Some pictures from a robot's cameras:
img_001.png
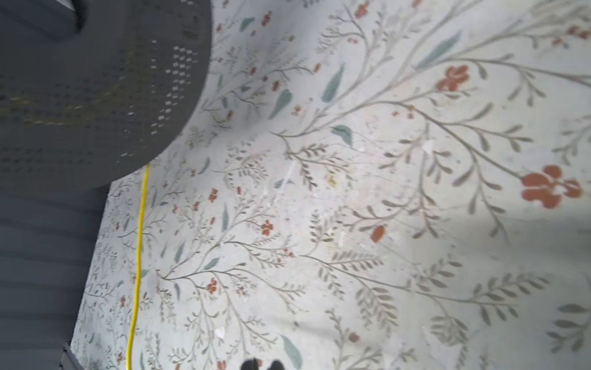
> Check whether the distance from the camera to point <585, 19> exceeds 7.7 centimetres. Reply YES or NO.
YES
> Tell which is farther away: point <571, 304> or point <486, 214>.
point <486, 214>
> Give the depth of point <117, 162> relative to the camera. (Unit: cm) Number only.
17
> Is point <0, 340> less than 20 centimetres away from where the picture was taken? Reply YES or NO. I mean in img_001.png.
NO
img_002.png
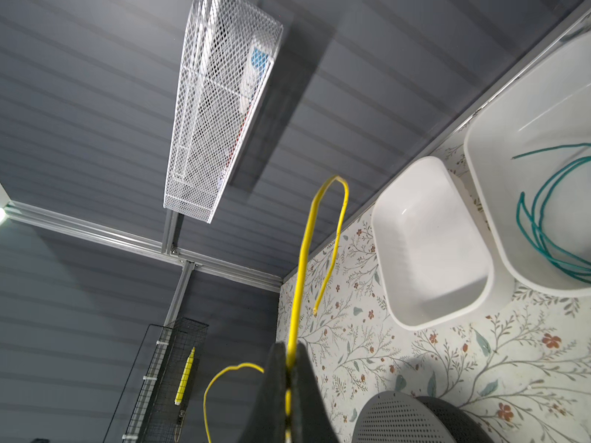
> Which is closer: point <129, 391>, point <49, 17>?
point <49, 17>
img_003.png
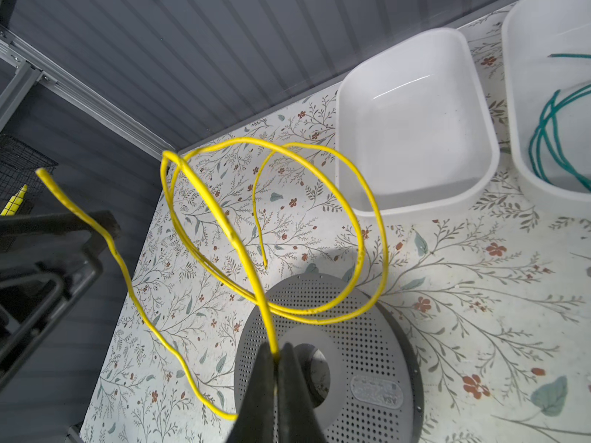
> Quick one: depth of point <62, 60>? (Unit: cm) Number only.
55
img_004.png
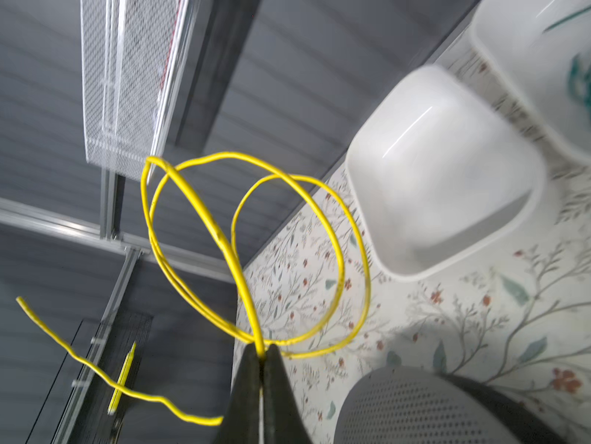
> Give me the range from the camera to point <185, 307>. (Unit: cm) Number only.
78
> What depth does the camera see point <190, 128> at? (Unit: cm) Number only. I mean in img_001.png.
42
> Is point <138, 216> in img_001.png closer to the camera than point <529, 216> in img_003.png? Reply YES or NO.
NO
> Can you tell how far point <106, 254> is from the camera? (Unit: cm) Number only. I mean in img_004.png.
72
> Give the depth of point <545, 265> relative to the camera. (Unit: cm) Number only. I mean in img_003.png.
25
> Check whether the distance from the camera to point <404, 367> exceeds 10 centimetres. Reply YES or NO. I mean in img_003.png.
YES
